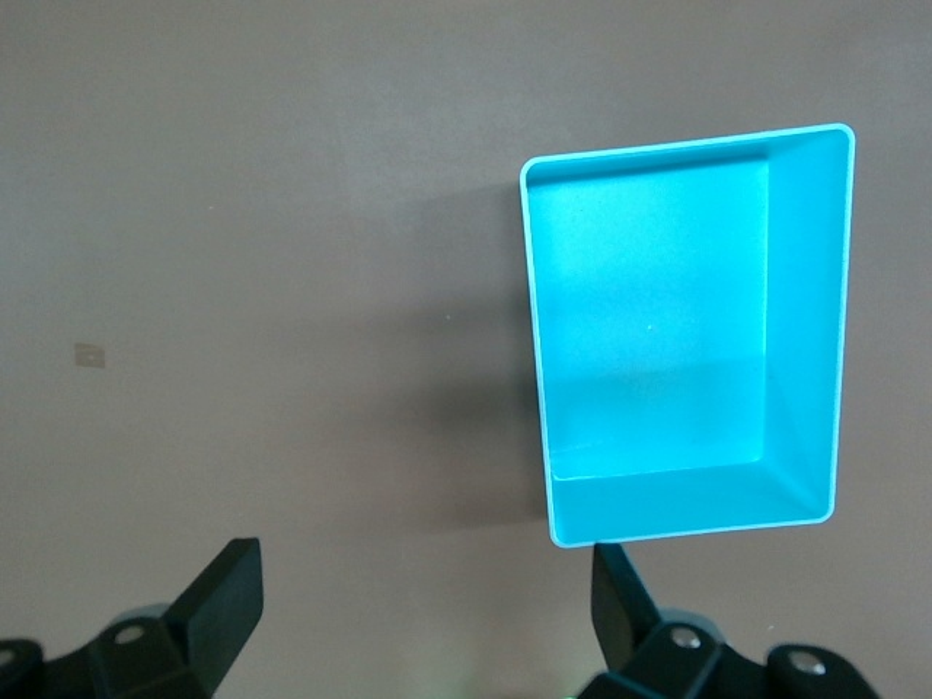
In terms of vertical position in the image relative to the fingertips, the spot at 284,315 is further up.
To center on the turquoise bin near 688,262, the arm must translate right.
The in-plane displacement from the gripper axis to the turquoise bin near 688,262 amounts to 21.6 centimeters to the right and 10.0 centimeters up.
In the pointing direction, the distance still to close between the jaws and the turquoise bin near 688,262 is 36.6 centimeters.
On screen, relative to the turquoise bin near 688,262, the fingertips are lower.
